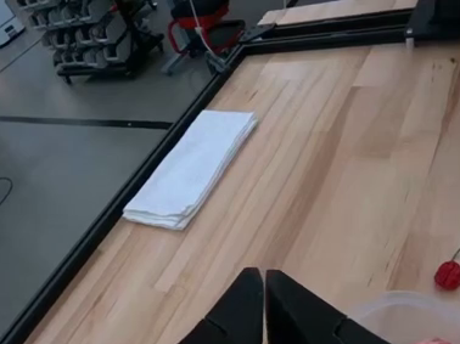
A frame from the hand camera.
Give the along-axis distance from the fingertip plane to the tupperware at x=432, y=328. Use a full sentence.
Only counting the approach direction, the tupperware at x=432, y=328 is forward of the fingertip plane by 0.190 m.

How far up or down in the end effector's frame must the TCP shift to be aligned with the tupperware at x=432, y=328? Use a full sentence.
The TCP, moving up or down in the gripper's frame to center on the tupperware at x=432, y=328, needs to go 0.146 m down.

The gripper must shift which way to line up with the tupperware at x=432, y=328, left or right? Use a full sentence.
In the photo, the tupperware at x=432, y=328 is found to the right of the gripper.

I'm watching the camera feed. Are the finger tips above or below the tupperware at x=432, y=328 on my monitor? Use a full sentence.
In the picture, the finger tips are above the tupperware at x=432, y=328.

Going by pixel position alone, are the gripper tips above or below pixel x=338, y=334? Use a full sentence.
In the camera image, the gripper tips are above pixel x=338, y=334.

